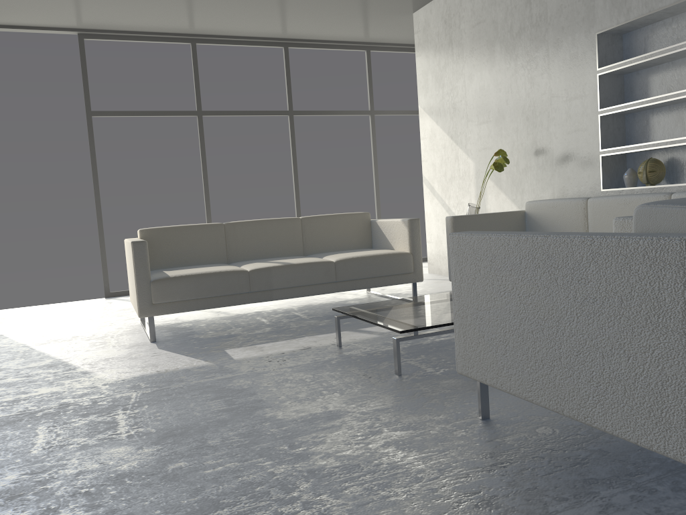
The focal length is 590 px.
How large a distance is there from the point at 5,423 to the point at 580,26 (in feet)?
12.6

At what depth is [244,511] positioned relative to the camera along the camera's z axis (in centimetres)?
139

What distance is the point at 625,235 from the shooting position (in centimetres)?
122

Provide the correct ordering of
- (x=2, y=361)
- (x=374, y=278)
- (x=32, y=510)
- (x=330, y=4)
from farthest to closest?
(x=330, y=4), (x=374, y=278), (x=2, y=361), (x=32, y=510)

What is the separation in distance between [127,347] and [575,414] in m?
2.63

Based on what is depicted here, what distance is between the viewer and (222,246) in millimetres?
4149

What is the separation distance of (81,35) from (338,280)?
143 inches

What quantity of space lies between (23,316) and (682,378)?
494 cm

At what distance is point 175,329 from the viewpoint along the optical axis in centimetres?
379

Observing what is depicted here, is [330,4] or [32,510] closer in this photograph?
[32,510]

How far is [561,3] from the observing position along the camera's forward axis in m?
3.95

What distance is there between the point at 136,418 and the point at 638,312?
168 centimetres

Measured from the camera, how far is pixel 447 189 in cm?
543

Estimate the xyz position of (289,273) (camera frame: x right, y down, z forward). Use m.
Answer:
(-0.34, 0.10, 3.71)

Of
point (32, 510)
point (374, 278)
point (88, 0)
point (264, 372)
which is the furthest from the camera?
point (88, 0)

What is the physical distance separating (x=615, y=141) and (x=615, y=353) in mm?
2965

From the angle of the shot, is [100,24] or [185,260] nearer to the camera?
[185,260]

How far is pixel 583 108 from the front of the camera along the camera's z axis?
152 inches

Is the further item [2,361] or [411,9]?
[411,9]

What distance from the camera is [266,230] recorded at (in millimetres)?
4257

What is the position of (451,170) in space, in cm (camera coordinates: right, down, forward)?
(98, -78, 533)

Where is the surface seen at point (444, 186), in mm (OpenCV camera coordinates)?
(933, -656, 5464)

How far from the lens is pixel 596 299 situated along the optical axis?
51.0 inches
